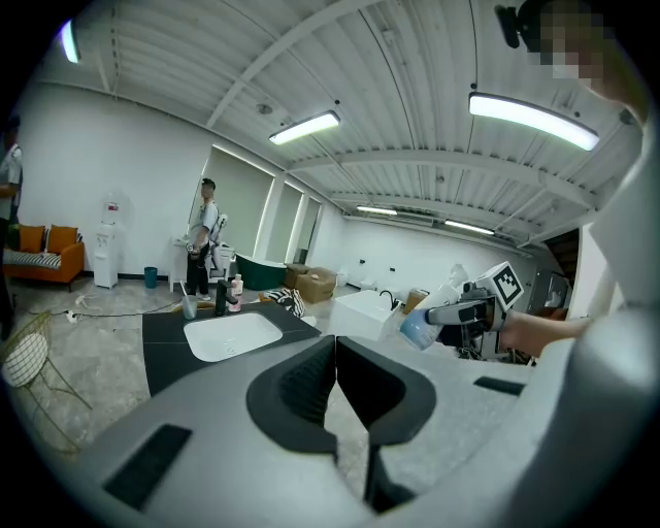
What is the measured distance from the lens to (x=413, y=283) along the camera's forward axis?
14.413 feet

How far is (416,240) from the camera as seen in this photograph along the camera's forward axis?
439.0 cm

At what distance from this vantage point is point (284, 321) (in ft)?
2.83

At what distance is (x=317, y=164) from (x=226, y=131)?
1756mm

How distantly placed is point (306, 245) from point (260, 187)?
7.224 feet

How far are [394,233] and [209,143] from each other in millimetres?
5168

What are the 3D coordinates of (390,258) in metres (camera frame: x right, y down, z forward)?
(1.876, -0.119, 4.810)

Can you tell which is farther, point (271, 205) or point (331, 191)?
point (331, 191)

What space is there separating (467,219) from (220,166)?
5.63 metres

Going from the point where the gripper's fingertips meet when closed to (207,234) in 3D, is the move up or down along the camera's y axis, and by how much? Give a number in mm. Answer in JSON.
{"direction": "up", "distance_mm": 397}

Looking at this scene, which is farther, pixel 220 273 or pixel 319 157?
pixel 319 157

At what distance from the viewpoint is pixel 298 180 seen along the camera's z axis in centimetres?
375.9

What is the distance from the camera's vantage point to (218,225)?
176.7 cm

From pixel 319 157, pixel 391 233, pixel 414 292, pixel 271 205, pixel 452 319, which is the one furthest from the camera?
pixel 391 233

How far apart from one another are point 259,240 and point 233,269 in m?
0.89

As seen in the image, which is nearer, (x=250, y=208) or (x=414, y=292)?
(x=250, y=208)

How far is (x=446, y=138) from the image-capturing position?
129.9 cm

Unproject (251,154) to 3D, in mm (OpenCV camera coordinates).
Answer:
(-1658, -2222, 2613)

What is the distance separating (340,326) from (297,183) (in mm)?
3576

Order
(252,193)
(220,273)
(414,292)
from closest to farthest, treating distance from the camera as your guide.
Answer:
(220,273) → (252,193) → (414,292)

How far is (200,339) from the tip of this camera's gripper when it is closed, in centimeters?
74.0

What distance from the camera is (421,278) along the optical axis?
426.5 cm

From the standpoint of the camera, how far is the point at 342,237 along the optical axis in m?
5.71

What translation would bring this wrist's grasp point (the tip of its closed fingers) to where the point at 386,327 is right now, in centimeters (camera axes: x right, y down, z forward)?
(68.9, 78.7, 173.9)

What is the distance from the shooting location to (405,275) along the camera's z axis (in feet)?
14.82

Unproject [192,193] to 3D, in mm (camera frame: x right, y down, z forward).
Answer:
(-2393, -1182, 2010)

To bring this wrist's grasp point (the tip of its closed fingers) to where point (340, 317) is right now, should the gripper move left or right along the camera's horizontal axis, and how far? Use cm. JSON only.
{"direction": "right", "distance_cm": 11.0}
